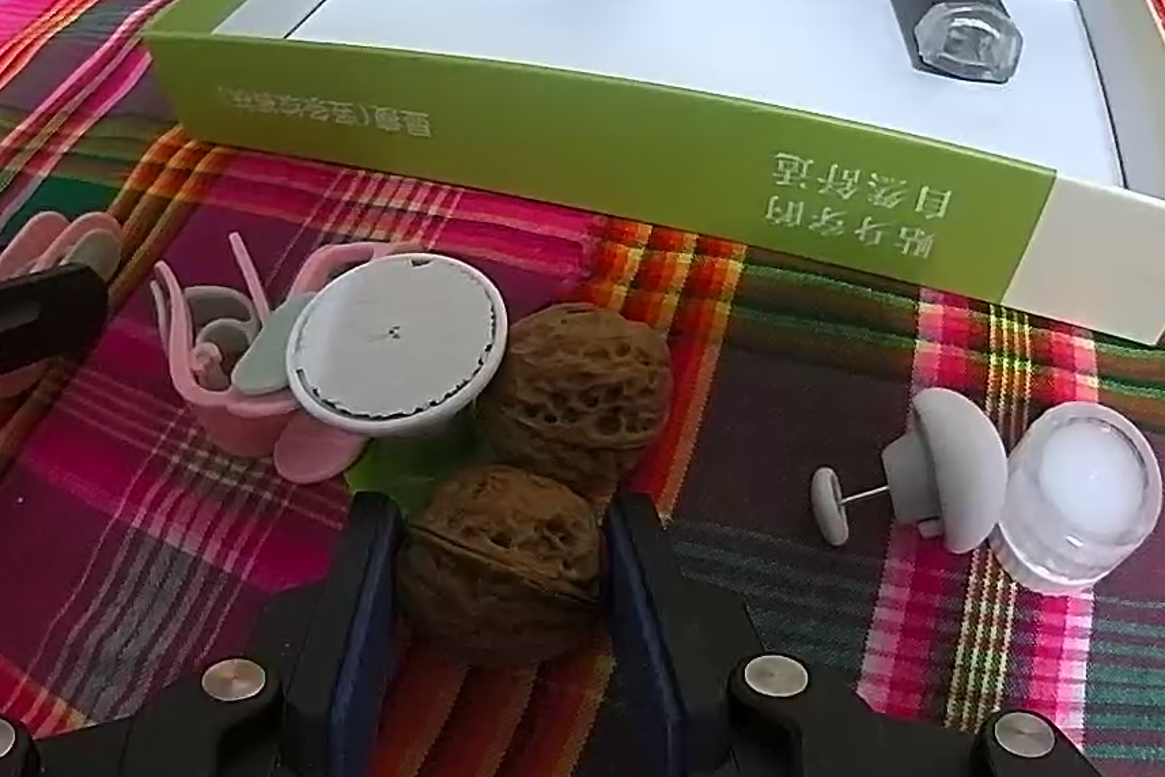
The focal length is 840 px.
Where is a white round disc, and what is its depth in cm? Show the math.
Location: (397, 344)
Edges: (288, 345), (503, 345)
Apparent span = 503 - 288 = 215 px
True span: about 3.3 cm
Distance from the camera = focal length * true span / apparent span = 840 * 3.3 / 215 = 12.9 cm
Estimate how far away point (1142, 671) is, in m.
0.094
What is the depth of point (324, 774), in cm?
7.0
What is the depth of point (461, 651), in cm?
11.1
